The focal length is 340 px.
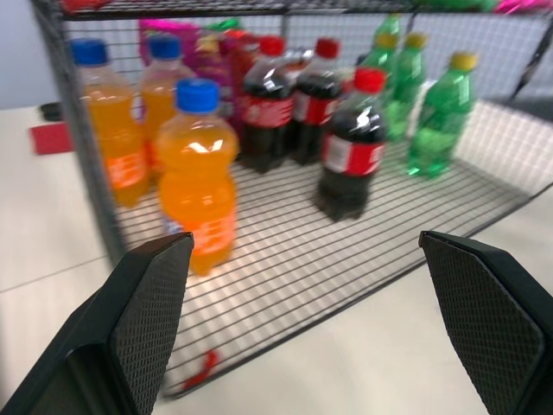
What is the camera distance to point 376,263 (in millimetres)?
323

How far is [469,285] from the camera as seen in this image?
78 mm

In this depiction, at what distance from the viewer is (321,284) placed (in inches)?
11.63

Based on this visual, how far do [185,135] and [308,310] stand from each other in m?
0.16

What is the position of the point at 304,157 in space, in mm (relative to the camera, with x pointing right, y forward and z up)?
(36, 440, 67)

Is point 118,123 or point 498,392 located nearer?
point 498,392

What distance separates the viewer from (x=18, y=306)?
0.831ft

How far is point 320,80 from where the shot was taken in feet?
1.26

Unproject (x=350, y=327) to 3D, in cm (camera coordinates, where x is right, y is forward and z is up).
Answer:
(5.8, 26.5, -9.2)

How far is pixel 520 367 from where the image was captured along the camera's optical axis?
6.2 centimetres

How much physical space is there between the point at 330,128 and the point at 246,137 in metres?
0.11

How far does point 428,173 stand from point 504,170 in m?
0.14

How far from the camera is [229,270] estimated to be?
0.984 ft

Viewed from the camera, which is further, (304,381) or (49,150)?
(49,150)

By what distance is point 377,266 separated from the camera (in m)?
0.32

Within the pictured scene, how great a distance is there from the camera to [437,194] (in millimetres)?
428

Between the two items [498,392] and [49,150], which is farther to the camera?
[49,150]

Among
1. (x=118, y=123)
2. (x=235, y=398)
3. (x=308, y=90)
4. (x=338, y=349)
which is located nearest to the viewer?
(x=235, y=398)

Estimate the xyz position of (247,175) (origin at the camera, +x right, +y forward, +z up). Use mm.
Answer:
(-35, 416, 42)

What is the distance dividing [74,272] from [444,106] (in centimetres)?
42.3

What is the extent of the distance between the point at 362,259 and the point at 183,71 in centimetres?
24.0

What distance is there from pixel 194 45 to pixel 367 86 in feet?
0.91

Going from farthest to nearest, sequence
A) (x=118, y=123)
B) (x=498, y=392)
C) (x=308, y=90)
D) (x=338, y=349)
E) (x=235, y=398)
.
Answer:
(x=308, y=90)
(x=118, y=123)
(x=338, y=349)
(x=235, y=398)
(x=498, y=392)
